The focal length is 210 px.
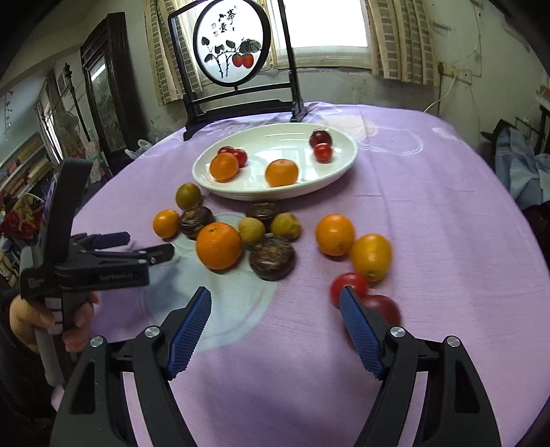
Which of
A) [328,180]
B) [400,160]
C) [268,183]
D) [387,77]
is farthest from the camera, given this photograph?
[387,77]

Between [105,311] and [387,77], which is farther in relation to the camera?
[387,77]

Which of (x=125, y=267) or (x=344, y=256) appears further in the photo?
(x=344, y=256)

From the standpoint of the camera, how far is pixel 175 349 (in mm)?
65

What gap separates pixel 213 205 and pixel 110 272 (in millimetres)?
176

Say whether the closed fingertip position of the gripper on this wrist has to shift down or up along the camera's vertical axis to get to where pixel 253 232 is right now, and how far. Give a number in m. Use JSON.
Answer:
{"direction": "up", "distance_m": 0.038}

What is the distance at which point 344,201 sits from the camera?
0.246 m

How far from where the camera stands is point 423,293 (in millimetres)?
142

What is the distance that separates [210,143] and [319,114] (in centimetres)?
29.6

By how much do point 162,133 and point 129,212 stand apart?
4.734ft

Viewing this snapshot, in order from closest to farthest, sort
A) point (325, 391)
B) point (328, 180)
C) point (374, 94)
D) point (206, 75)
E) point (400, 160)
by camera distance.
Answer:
1. point (325, 391)
2. point (328, 180)
3. point (400, 160)
4. point (206, 75)
5. point (374, 94)

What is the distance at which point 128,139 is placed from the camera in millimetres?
1211

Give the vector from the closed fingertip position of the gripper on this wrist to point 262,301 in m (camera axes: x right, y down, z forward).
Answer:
(-0.012, 0.019, 0.042)

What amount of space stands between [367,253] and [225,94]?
590 mm

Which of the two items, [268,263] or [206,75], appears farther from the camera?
[206,75]

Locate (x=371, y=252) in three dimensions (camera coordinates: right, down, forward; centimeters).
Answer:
(7.3, 1.4, 15.2)

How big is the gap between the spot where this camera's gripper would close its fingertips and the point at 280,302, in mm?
43

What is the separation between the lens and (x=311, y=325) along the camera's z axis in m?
0.148

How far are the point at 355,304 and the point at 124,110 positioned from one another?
1.788 m

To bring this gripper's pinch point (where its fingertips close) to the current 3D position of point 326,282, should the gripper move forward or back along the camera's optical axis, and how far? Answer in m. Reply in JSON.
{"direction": "forward", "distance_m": 0.044}

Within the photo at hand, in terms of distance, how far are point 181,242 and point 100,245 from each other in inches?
4.39

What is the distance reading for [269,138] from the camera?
0.389 meters

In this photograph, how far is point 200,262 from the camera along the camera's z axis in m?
0.211

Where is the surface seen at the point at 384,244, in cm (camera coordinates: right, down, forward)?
(8.5, 0.9, 15.2)

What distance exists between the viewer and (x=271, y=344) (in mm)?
142

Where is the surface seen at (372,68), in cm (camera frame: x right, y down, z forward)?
(47.6, -82.2, 72.7)

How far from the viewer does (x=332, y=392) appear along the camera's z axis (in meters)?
0.109
